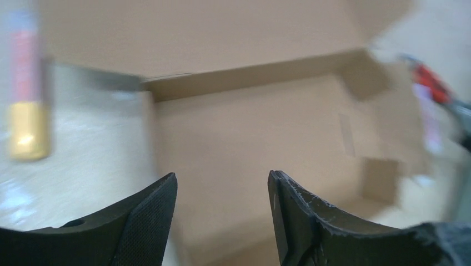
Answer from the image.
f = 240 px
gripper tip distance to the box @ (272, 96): 175 mm
